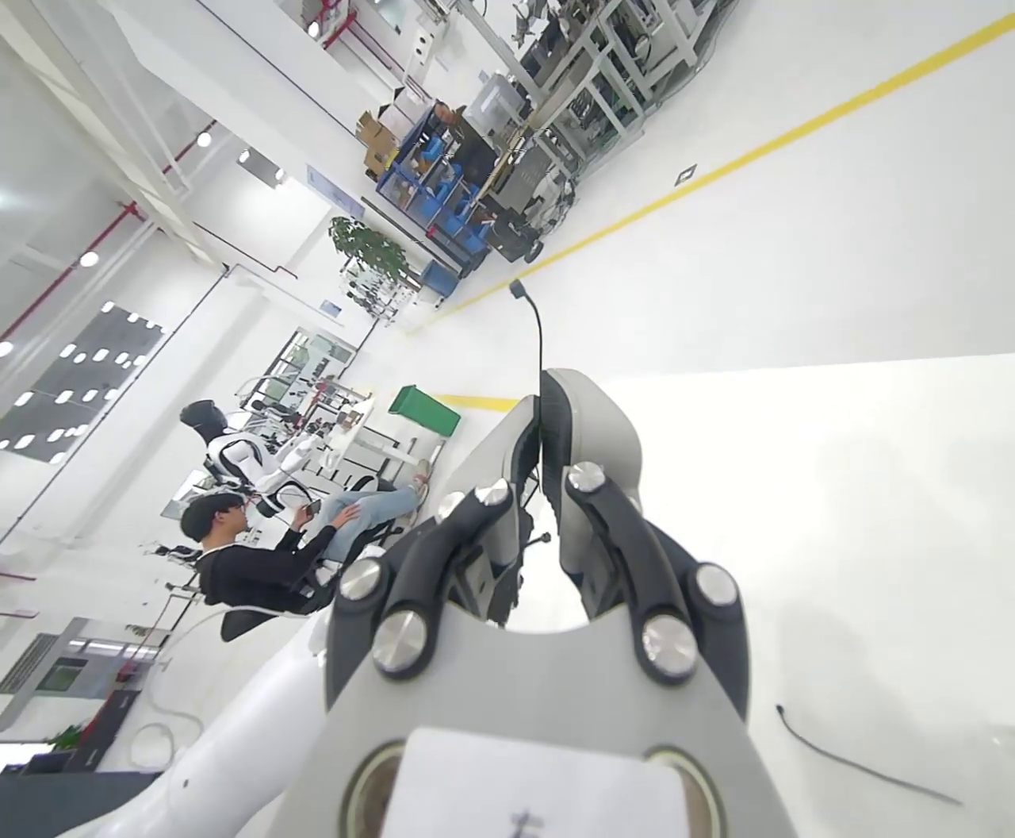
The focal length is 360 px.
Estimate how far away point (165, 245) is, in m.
5.393
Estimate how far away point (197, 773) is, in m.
0.304
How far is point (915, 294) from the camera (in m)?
0.973
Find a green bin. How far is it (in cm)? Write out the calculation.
Position in the image: (410, 402)
Endpoints: (395, 396), (457, 424)
Size in pixels = √((457 - 395)² + (424 - 396)²) = 68 px
Actual size ≈ 49.3 cm
Depth = focal length · actual size / size in pixels = 360 · 49.3 / 68 = 261.0 cm
